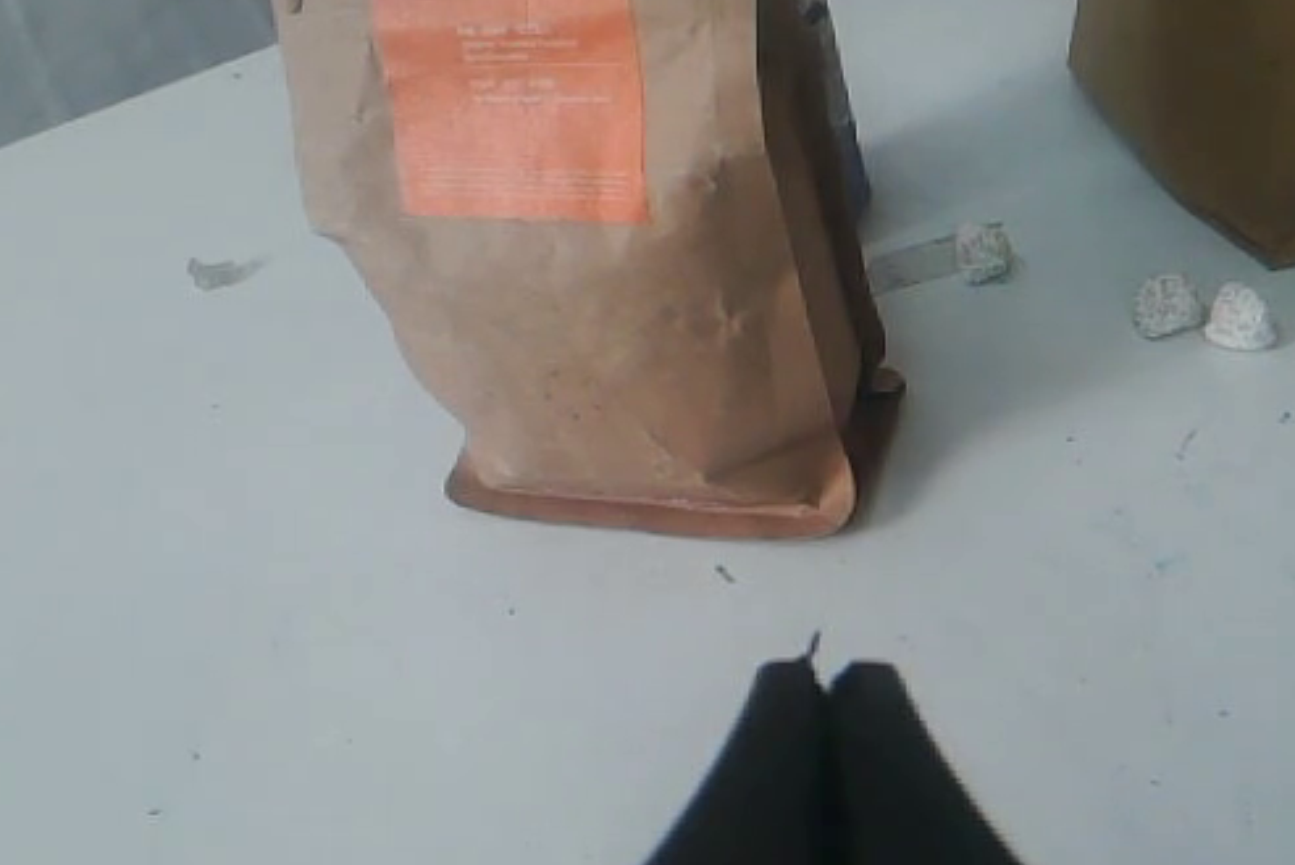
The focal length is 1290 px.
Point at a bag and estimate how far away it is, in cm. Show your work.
Position in the image: (566, 151)
Edge pixels: (341, 241), (825, 111)
Size in pixels = sqrt((825 - 341)**2 + (241 - 111)**2) = 501 px
True size ~ 10.5 cm
Distance = focal length * true size / size in pixels = 1290 * 10.5 / 501 = 27.0 cm
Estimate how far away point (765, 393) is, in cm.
28.7
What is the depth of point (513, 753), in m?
0.291
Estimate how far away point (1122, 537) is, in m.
0.308
